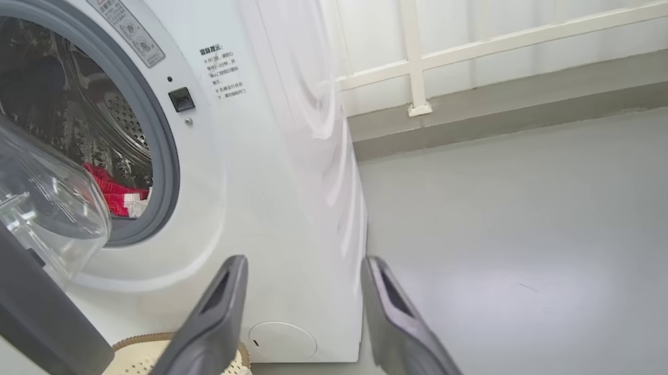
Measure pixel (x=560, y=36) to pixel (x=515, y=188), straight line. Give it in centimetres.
Best guess: 59.4 cm.
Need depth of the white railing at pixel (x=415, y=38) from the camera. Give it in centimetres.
Its depth is about 119.3 cm.
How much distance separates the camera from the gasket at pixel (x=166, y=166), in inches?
The camera is 15.7 in from the gasket at pixel (x=166, y=166).
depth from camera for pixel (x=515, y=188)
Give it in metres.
Pixel (x=515, y=188) sits about 0.893 m away.
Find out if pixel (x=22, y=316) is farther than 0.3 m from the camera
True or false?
false
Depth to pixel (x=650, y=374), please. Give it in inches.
I'd say 18.1 in.
